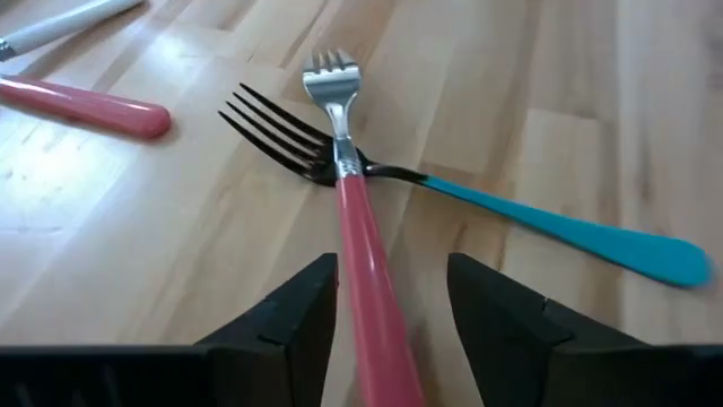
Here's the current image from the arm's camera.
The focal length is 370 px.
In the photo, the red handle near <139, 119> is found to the left of the gripper.
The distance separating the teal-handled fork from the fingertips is 111 mm.
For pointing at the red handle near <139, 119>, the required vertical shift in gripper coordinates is up.
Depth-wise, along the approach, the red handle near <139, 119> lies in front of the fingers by 90 mm.
